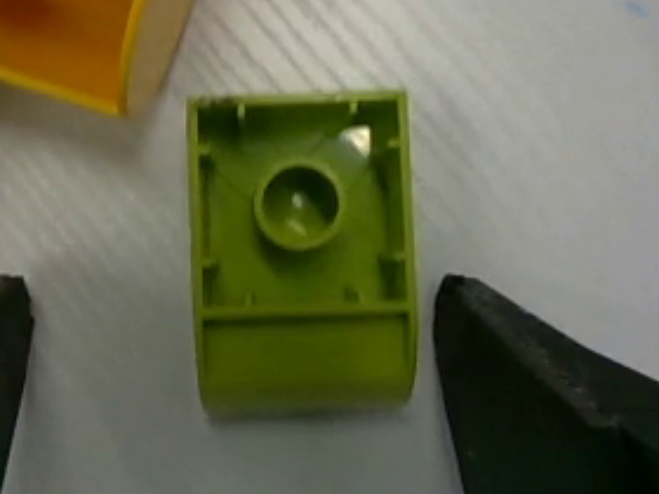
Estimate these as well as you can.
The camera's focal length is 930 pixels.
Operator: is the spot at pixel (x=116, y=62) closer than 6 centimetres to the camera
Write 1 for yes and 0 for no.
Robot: 0
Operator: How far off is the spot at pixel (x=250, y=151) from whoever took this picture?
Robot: 13 centimetres
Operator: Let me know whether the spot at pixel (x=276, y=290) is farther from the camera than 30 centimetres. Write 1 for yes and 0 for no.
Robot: 0
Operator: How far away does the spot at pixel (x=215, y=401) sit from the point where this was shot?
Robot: 14 centimetres
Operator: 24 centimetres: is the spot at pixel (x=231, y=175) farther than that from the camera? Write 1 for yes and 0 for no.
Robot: 0
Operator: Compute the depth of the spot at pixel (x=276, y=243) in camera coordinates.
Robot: 13 centimetres
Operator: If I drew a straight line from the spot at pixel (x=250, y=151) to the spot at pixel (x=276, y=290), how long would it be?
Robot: 2 centimetres
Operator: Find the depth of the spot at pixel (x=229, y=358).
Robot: 13 centimetres
